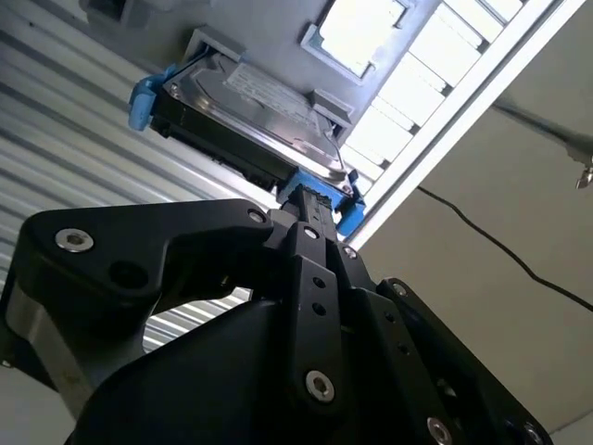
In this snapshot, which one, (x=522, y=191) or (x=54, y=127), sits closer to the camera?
(x=54, y=127)

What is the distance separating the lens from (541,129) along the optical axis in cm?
49.3

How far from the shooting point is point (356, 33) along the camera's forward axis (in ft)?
0.853

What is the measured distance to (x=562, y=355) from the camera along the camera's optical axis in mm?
1690

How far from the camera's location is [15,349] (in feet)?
0.251

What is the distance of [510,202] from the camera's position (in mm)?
1233

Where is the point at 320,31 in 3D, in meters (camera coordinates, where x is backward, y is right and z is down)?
(-0.262, 0.018, -0.136)

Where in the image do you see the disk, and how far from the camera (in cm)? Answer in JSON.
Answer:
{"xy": [269, 103], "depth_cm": 20.8}

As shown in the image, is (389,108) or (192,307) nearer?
(389,108)

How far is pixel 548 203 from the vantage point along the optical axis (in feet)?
4.046

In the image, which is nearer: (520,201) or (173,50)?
(173,50)

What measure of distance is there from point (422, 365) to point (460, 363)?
1.8cm

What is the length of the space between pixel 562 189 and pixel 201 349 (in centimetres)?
145.8

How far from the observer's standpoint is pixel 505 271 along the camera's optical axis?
1.410 metres

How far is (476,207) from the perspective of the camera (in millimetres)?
1237

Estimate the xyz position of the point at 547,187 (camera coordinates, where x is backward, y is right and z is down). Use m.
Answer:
(-1.202, 0.835, -0.109)

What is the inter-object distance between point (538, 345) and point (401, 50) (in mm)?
1851

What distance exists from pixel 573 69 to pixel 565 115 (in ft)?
0.444
